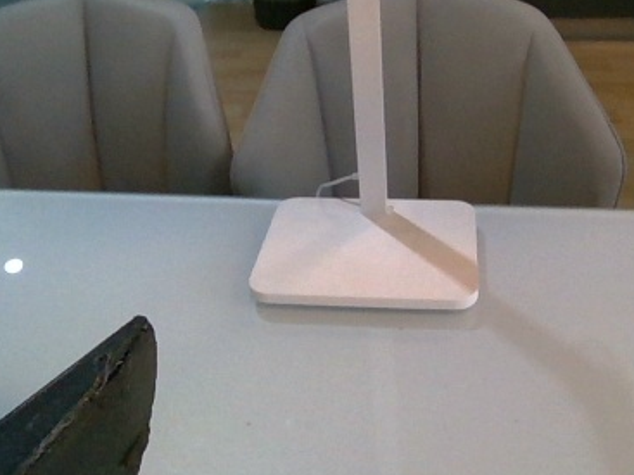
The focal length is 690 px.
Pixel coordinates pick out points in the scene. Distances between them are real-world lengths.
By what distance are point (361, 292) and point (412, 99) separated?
367 mm

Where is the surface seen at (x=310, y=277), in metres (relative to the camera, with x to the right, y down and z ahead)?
(-0.005, 0.038, 0.685)

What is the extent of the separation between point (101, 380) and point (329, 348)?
0.548 metres

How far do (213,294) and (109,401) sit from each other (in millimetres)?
622

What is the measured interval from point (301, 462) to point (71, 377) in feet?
1.545

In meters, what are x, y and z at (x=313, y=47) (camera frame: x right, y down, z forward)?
(-0.004, -0.247, 0.884)

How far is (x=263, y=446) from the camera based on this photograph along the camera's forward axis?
54.7 cm

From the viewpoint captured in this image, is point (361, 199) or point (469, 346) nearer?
point (469, 346)

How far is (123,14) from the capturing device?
0.967 meters

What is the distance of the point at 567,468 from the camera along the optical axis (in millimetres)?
502

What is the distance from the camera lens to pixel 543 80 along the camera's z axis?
0.854m

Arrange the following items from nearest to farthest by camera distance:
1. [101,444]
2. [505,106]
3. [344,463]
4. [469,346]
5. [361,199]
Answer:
[101,444] < [344,463] < [469,346] < [361,199] < [505,106]

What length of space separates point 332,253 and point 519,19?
42.0 centimetres

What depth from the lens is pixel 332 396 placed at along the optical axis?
22.85 inches

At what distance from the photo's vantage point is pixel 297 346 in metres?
0.633

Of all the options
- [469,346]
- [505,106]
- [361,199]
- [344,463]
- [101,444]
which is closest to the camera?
[101,444]

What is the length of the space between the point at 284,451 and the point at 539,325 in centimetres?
25.8

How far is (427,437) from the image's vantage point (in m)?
0.538

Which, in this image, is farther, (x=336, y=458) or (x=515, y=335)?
(x=515, y=335)

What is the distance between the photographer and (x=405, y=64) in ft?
2.987

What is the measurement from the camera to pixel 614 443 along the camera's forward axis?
51.4 centimetres

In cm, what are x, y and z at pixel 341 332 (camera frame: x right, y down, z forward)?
(2.4, 8.7, 64.3)

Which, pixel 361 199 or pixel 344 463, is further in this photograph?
pixel 361 199
